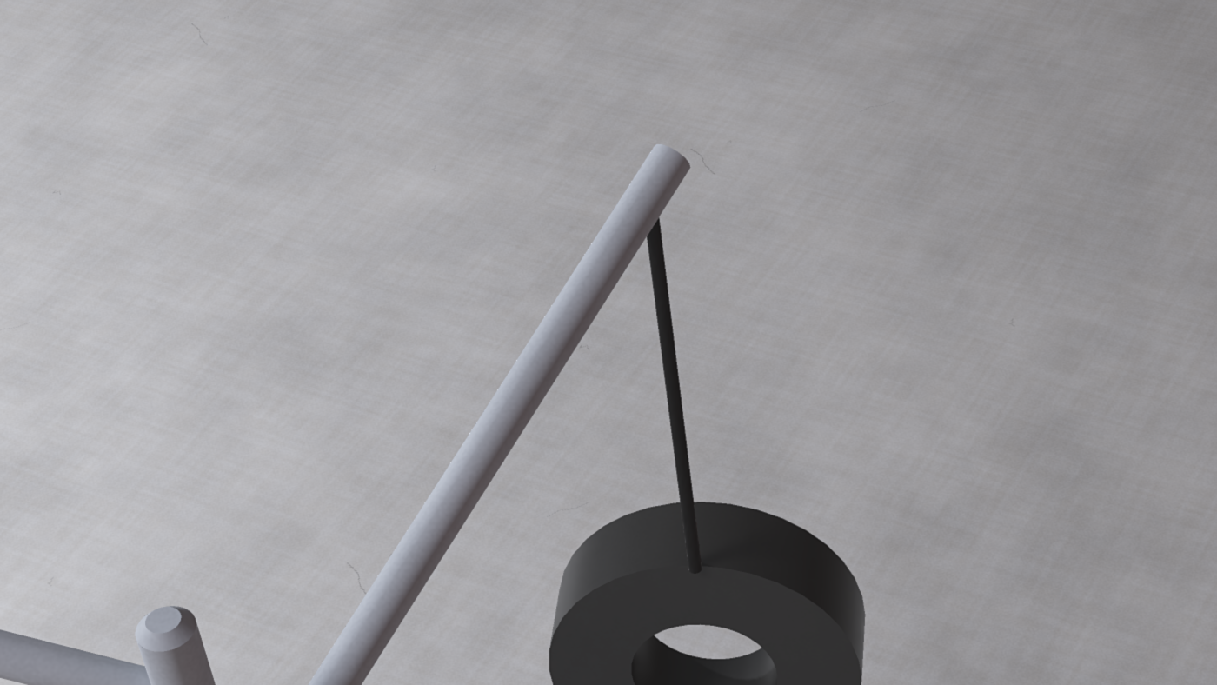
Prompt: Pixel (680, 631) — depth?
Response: 87.1 centimeters

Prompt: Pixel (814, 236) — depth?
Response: 101.6 centimeters

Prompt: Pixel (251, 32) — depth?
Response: 116.4 centimeters

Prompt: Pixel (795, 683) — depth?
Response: 58.2 centimeters

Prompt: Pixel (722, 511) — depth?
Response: 57.3 centimeters

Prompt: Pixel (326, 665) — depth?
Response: 46.3 centimeters

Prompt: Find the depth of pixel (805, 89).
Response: 108.9 centimeters

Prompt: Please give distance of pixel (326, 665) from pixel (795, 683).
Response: 14.9 centimeters

